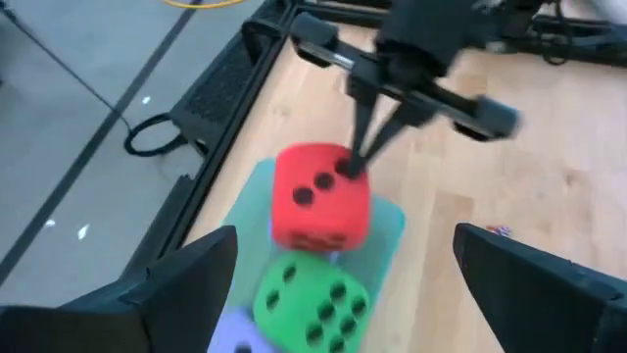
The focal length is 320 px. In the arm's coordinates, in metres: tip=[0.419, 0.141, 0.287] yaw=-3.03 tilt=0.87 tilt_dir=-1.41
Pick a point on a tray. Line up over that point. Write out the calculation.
Tray: pixel (393, 221)
Where the gripper would land: (341, 312)
Offset right in the picture ~ 0.066 m
Offset up in the picture ~ 0.105 m
Picture right, in the arm's axes = (cos(yaw), sin(yaw)) = (cos(-3.03), sin(-3.03)) = (-0.994, -0.111)
Picture up, in the arm's axes = (-sin(yaw), cos(yaw)) = (0.111, -0.994)
Move = offset right * picture right + offset up * picture up = 0.066 * (-0.994, -0.111) + 0.105 * (0.111, -0.994) = (-0.054, -0.112) m
Goal = tip + move = (0.419, 0.141) + (-0.054, -0.112) = (0.365, 0.029) m
Distance to move = sqrt((-0.054)**2 + (-0.112)**2) = 0.124 m
Lined up before moving (within 0.02 m)? 0.124 >= 0.02, so no
